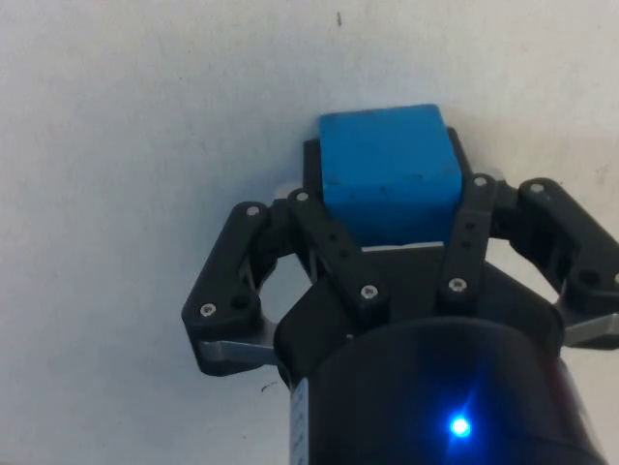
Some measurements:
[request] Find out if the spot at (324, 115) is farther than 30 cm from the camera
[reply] no
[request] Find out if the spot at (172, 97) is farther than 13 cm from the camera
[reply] yes
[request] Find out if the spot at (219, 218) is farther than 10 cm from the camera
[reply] yes
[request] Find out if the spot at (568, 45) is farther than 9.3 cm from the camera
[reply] yes
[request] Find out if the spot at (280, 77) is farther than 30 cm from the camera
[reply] no
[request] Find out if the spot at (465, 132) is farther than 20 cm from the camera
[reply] yes
